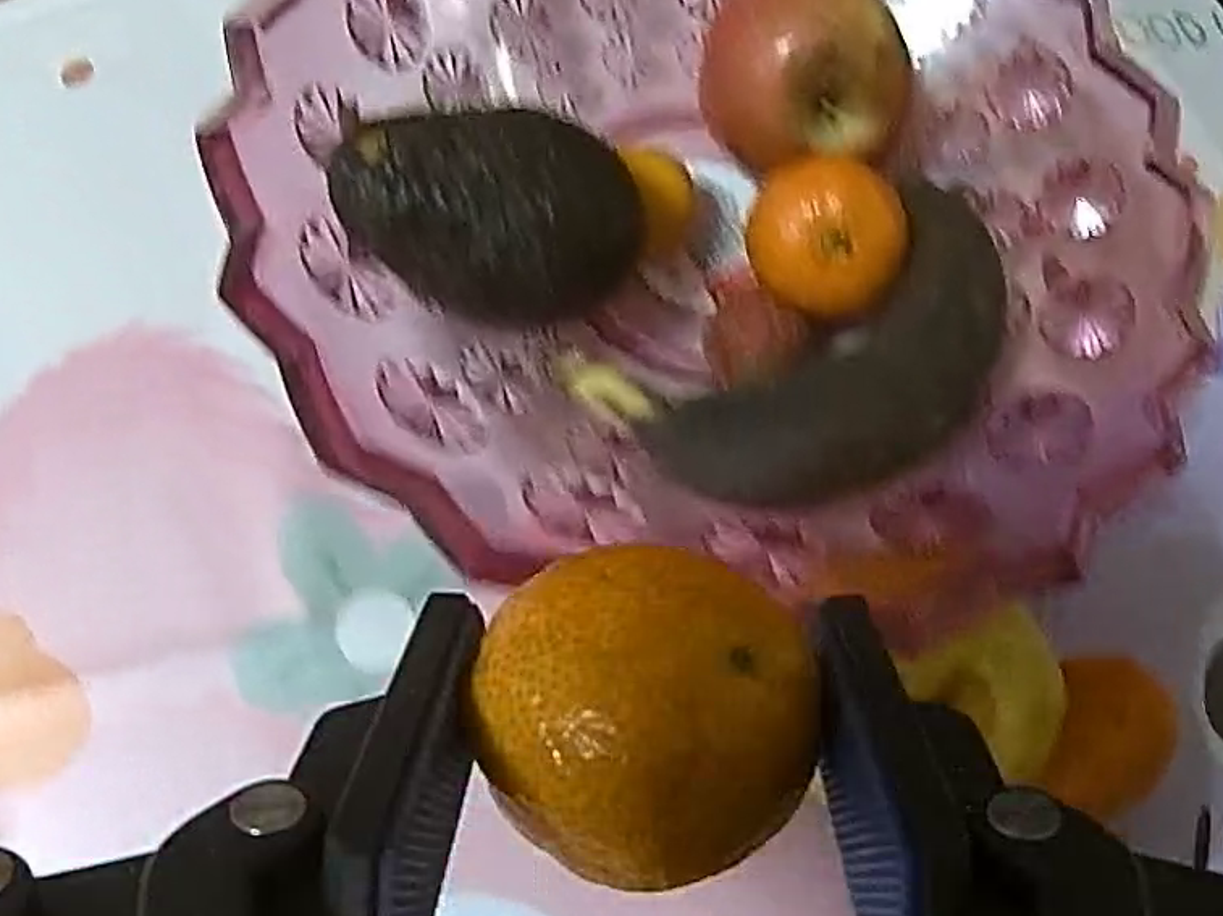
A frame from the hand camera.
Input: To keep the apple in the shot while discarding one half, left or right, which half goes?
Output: left
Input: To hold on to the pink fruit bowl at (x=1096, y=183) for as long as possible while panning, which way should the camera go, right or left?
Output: right
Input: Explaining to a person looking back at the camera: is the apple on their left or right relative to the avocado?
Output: left
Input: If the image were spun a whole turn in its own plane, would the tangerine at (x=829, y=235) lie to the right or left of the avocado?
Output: right
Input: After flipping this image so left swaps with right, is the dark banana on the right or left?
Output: left
